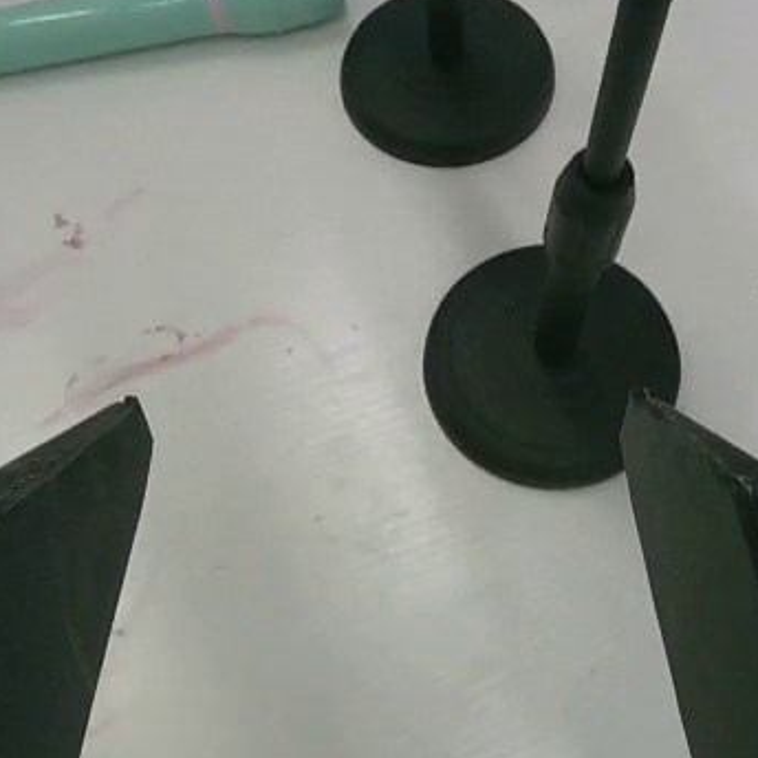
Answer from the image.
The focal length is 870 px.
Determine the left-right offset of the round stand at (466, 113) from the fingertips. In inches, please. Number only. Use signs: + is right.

1.2

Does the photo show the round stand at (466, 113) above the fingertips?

yes

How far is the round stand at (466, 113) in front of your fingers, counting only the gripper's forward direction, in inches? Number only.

10.4

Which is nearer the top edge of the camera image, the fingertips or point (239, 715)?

the fingertips

